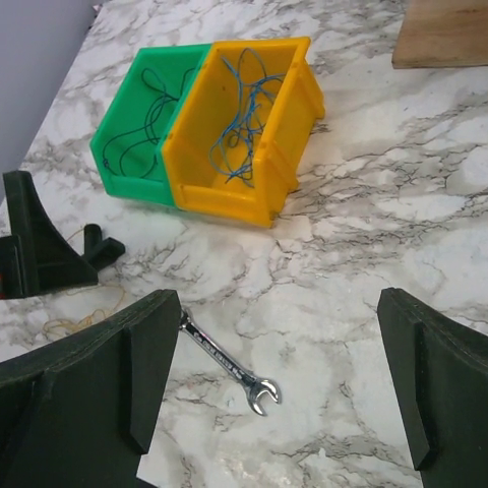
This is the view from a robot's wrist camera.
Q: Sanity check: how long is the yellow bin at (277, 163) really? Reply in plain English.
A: Approximately 18.9 centimeters.
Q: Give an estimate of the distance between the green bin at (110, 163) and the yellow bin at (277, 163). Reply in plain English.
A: It's about 22.7 centimeters.
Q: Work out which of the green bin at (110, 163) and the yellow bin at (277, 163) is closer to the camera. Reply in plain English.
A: The yellow bin is the nearer one.
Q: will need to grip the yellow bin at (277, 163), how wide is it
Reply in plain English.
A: I'd estimate 13.1 centimeters.
